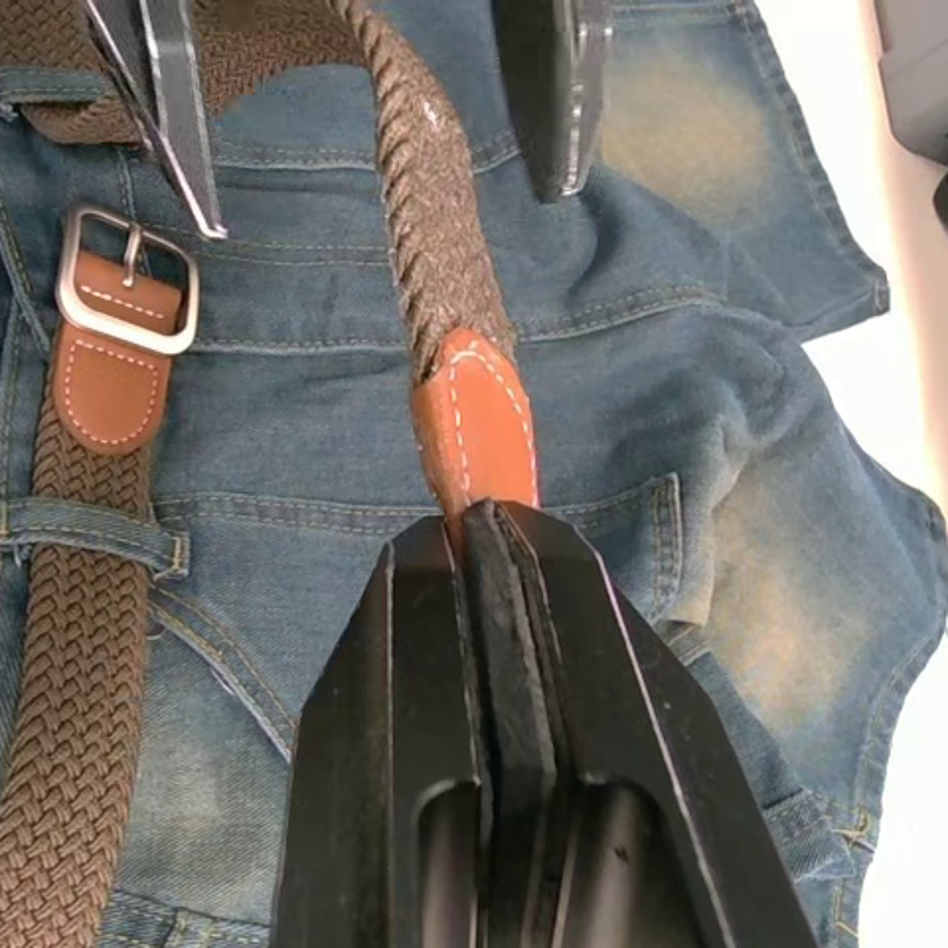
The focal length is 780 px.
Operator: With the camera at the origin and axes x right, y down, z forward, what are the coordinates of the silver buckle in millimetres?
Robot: (-94, -42, 213)
